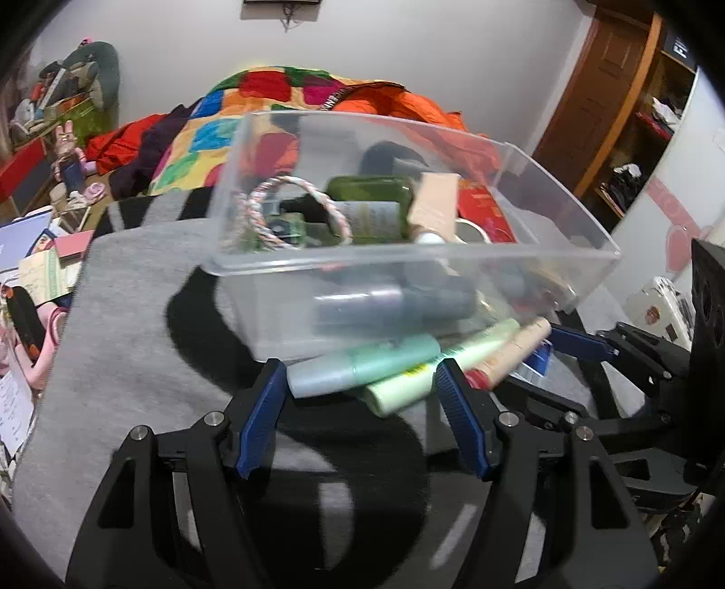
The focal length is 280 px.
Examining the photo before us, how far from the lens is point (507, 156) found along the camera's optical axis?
0.765 feet

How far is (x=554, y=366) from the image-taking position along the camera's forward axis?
15.3 centimetres

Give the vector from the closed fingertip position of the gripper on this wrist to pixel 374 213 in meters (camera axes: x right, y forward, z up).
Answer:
(0.007, 0.022, 0.079)

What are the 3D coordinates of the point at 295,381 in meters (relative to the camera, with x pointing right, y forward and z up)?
(-0.027, 0.106, -0.036)

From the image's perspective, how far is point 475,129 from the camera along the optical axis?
172.2 centimetres

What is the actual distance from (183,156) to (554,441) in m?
0.632

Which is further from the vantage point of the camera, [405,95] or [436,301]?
[405,95]

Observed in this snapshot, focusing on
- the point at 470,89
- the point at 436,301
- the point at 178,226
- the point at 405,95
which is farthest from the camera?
the point at 470,89

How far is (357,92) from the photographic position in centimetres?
45.4

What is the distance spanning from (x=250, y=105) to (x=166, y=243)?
57.8 centimetres

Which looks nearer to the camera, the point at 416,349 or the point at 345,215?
the point at 416,349

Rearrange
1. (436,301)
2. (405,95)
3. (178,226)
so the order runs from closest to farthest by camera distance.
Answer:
(436,301)
(178,226)
(405,95)

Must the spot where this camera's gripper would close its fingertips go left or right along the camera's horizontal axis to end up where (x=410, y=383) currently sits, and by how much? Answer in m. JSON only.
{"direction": "right", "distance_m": 0.021}

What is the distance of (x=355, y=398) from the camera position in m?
0.120

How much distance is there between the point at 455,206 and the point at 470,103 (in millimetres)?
1972

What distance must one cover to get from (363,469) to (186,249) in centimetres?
16.4

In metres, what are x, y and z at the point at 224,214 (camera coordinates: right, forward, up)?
(-0.046, 0.082, 0.026)

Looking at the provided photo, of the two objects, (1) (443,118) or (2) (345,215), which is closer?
(2) (345,215)

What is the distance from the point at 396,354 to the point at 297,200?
0.124m

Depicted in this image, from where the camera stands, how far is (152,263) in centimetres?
14.3

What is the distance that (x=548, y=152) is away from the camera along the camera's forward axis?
1.678 metres

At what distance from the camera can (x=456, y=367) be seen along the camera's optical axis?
0.345 feet

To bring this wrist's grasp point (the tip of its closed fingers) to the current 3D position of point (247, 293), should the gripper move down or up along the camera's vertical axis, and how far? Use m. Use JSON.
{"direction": "up", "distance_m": 0.035}

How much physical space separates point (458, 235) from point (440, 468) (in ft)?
0.481

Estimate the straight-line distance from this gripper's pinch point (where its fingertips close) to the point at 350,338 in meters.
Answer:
0.016

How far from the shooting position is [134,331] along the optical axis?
112mm

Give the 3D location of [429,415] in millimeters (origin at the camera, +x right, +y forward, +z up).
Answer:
(32, 121, -59)
